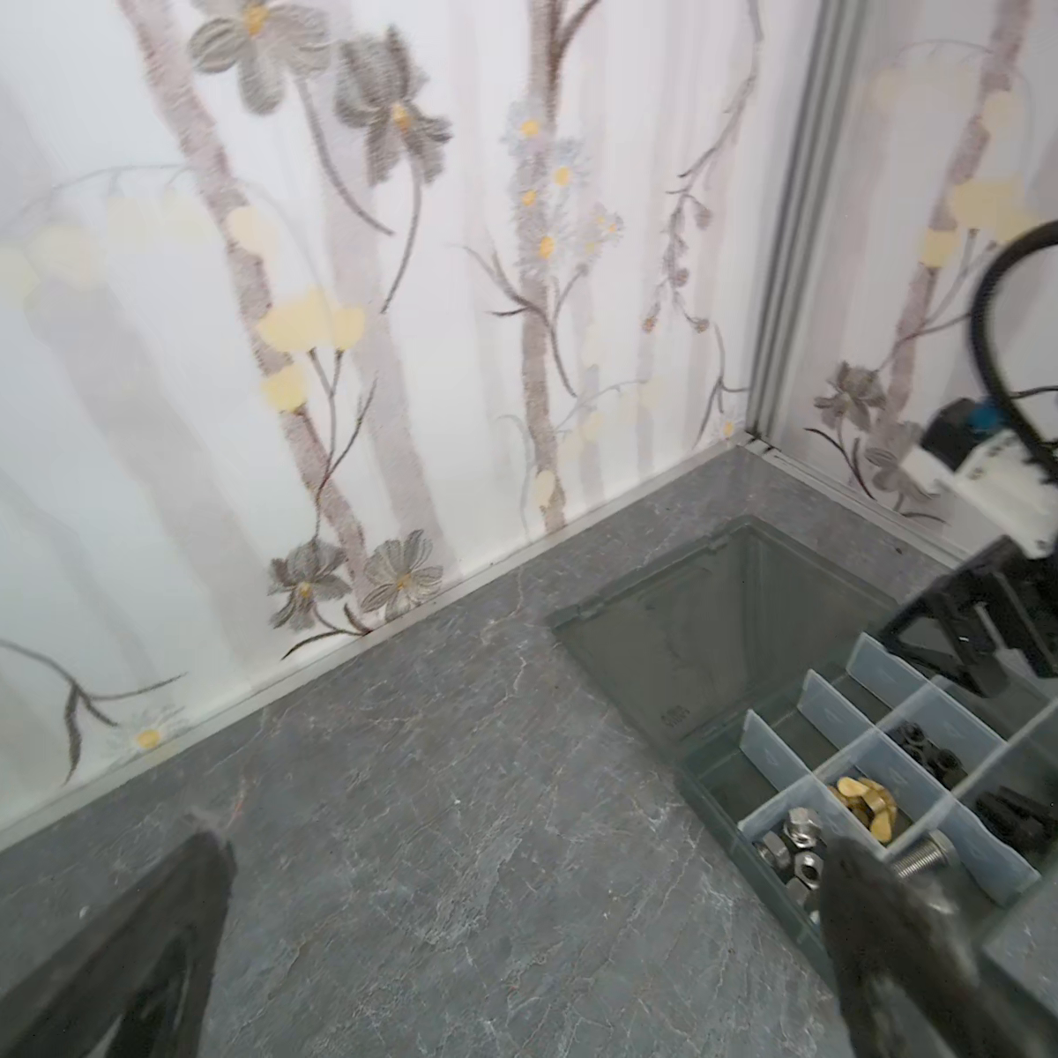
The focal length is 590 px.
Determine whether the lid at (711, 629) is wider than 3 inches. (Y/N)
Y
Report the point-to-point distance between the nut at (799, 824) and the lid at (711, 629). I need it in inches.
The distance is about 7.8 inches.
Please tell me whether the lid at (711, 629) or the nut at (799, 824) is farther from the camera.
Farther: the lid
